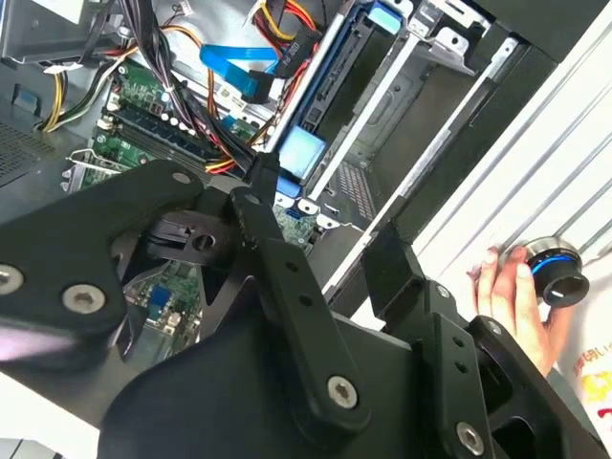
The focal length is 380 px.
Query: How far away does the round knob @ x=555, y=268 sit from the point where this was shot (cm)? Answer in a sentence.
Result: The round knob @ x=555, y=268 appears at a camera distance of 39.6 cm.
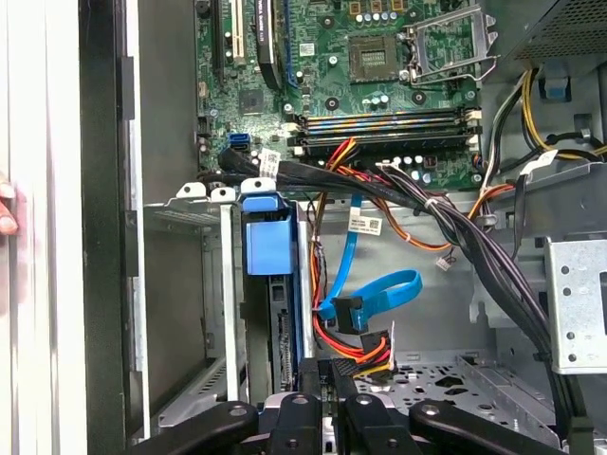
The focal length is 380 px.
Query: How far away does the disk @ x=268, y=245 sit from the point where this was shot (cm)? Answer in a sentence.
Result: The disk @ x=268, y=245 appears at a camera distance of 18.5 cm.
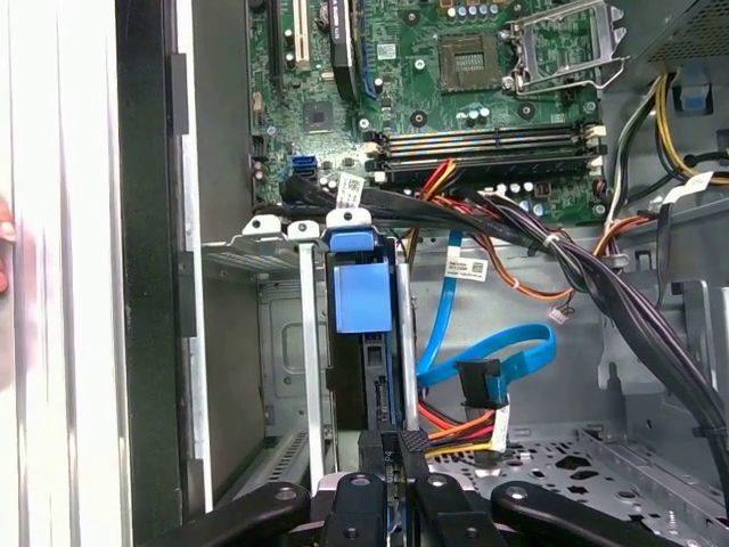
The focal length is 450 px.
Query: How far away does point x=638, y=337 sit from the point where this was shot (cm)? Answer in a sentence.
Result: Point x=638, y=337 appears at a camera distance of 20.0 cm.
